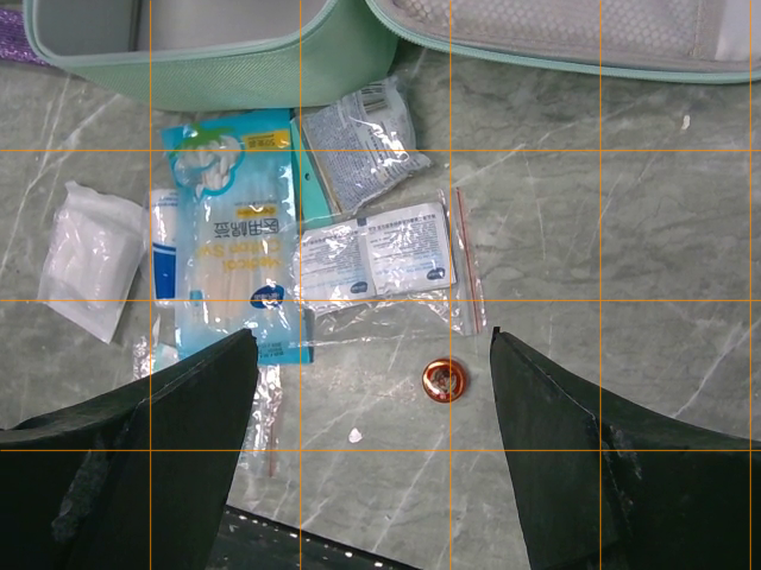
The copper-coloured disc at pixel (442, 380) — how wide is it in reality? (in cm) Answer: I'd put it at 2.7 centimeters.
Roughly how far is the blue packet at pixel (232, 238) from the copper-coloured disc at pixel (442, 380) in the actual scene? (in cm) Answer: Roughly 16.6 centimeters.
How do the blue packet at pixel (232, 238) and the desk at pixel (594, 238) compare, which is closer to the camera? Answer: The desk is closer to the camera.
